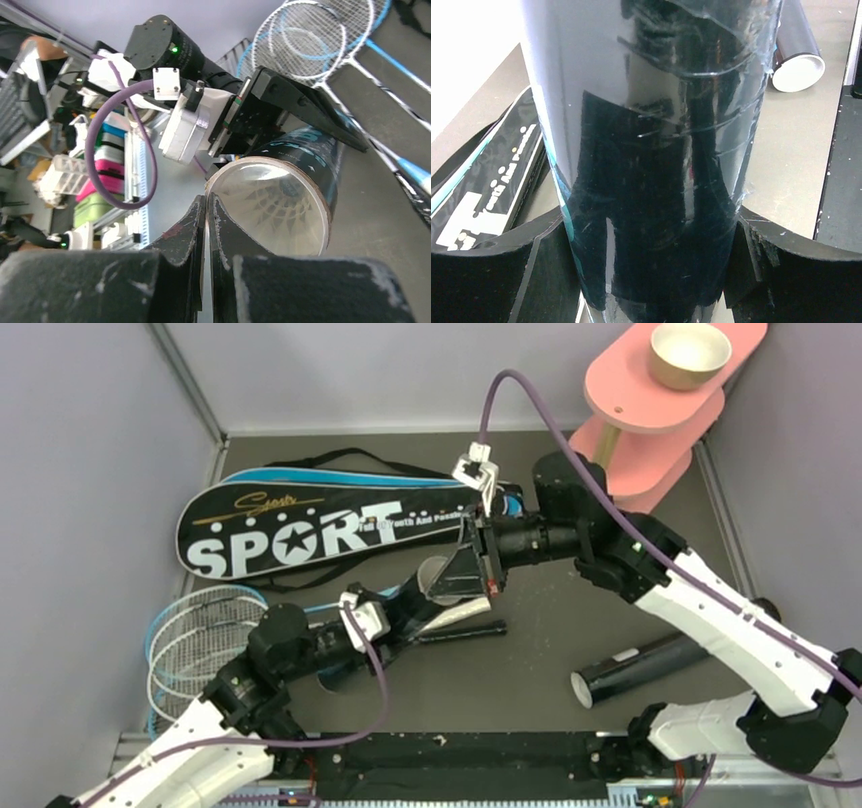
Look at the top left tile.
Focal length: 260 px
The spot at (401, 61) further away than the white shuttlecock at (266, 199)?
Yes
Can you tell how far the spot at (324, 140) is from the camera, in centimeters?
It's roughly 21.0 cm from the lens.
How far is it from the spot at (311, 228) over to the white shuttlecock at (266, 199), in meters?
I get 0.030 m.
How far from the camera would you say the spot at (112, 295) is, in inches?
That's 1.2 in.
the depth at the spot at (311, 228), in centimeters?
Close to 13.9 cm.
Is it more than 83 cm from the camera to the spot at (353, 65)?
No
